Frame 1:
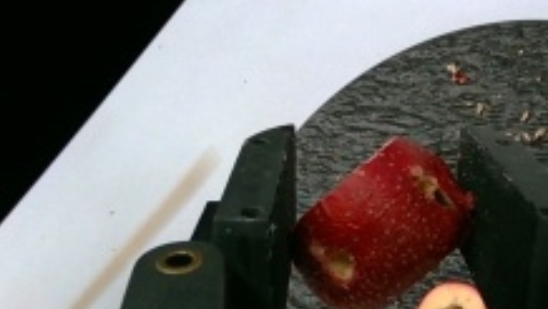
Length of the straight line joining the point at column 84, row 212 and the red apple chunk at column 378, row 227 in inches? 15
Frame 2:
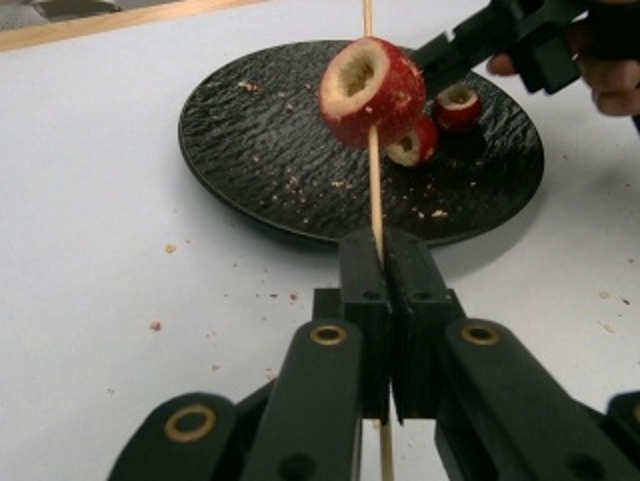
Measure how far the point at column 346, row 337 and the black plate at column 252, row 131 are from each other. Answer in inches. 8
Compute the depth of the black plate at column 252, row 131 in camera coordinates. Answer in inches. 10
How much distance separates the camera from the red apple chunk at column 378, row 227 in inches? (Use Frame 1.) 4
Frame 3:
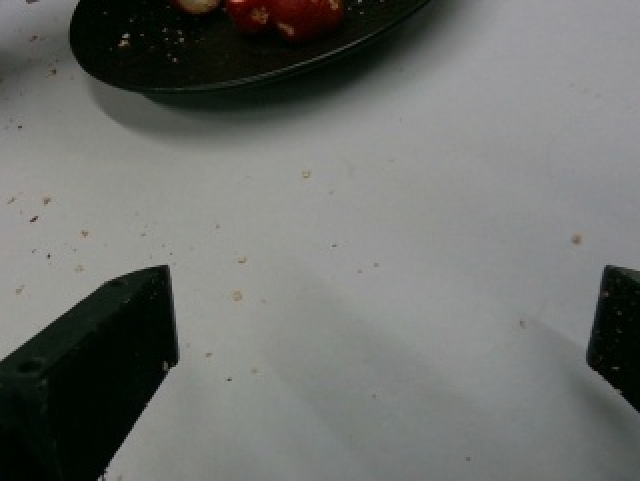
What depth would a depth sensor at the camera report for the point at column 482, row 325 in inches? 4
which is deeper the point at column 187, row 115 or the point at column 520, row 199 point at column 187, row 115
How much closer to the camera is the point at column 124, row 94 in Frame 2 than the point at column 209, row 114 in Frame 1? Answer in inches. 4
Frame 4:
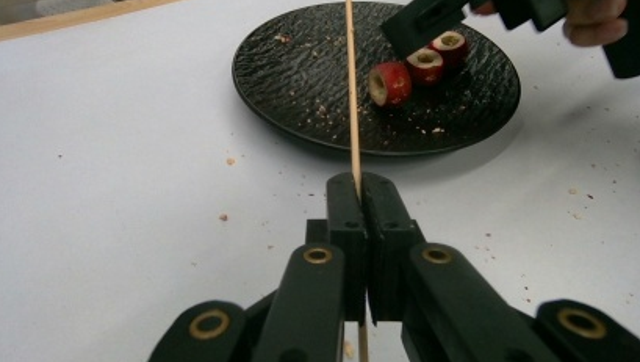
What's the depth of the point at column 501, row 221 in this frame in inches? 7
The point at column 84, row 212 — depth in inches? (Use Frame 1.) 17
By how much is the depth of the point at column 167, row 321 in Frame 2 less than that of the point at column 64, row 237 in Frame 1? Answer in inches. 10
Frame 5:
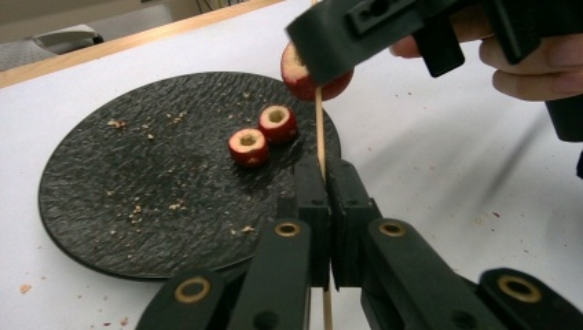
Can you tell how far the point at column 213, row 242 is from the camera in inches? 7
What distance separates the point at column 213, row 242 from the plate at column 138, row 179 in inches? 3
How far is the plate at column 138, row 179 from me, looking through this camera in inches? 8
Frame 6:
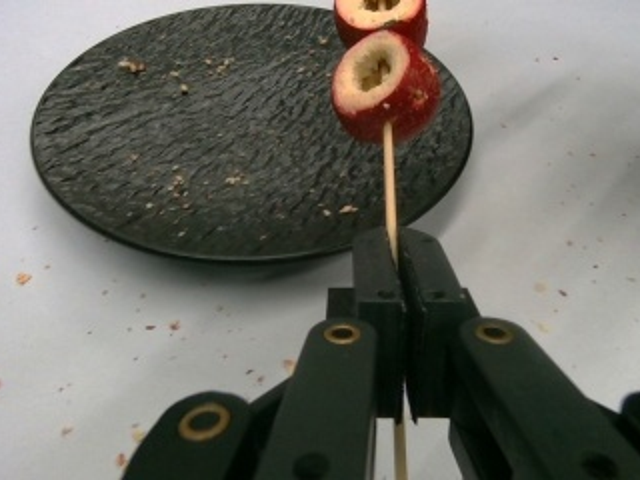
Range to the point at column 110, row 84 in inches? 9
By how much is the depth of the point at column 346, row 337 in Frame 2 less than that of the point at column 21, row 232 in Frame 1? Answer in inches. 17
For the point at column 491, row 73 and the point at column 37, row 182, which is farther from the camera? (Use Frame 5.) point at column 491, row 73
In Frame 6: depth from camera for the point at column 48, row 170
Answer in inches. 7
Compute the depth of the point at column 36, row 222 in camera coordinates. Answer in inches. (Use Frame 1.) 19
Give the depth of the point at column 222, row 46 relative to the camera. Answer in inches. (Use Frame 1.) 18
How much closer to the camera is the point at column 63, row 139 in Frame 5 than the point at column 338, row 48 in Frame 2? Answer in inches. 4
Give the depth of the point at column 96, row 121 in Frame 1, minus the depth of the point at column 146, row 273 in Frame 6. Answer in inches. 14
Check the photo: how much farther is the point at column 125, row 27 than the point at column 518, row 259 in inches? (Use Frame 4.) 6
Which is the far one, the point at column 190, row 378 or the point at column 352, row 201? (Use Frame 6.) point at column 352, row 201
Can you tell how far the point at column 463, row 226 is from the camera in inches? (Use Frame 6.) 8
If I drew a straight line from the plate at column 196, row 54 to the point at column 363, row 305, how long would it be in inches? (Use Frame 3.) 6
